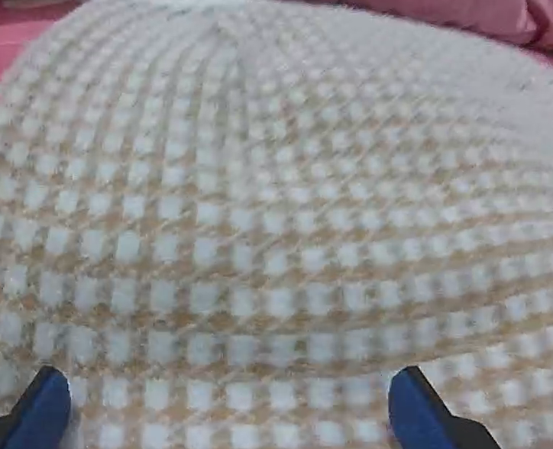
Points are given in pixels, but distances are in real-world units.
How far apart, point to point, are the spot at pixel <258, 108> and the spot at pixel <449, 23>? Straight line: 43.8 cm.
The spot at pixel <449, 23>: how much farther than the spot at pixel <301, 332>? I'd say 37.9 cm.
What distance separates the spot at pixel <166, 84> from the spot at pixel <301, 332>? Straight line: 11.7 cm.
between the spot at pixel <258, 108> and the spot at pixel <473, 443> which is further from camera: The spot at pixel <258, 108>, by depth.
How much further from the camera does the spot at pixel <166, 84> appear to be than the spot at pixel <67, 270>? About 6.1 cm further away.
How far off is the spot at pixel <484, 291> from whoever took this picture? It's roughly 15.0 cm from the lens.
